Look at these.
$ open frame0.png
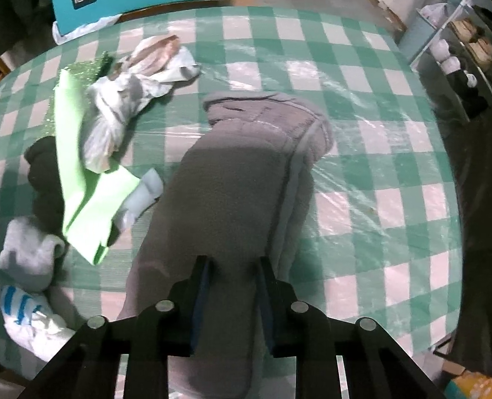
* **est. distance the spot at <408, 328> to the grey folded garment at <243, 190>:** 0.21 meters
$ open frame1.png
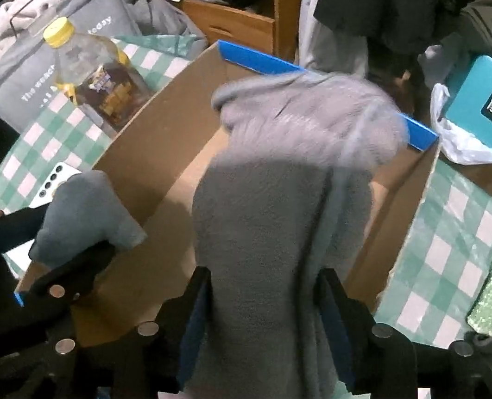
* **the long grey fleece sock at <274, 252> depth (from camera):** 0.12 meters
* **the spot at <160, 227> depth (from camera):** 0.30 meters
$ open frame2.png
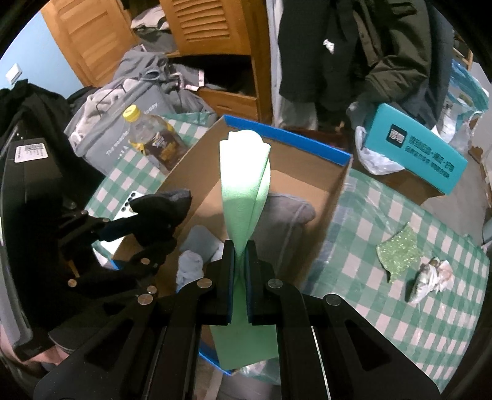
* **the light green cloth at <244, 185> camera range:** 0.13 meters
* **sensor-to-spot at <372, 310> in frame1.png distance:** 0.14 meters
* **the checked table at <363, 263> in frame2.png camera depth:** 0.25 meters
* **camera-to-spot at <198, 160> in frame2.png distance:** 0.31 meters
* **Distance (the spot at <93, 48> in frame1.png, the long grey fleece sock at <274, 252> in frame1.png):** 0.26 meters
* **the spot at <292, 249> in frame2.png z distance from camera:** 0.25 meters
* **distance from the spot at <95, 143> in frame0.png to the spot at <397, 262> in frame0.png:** 0.27 meters
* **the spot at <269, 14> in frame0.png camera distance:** 0.20 meters
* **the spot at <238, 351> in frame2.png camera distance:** 0.10 meters
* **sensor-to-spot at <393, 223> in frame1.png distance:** 0.20 meters
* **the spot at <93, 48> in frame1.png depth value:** 0.23 meters
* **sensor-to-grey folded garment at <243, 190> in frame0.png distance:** 0.13 meters
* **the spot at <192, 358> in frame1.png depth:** 0.08 meters
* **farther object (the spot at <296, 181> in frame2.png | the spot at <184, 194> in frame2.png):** The spot at <296, 181> in frame2.png
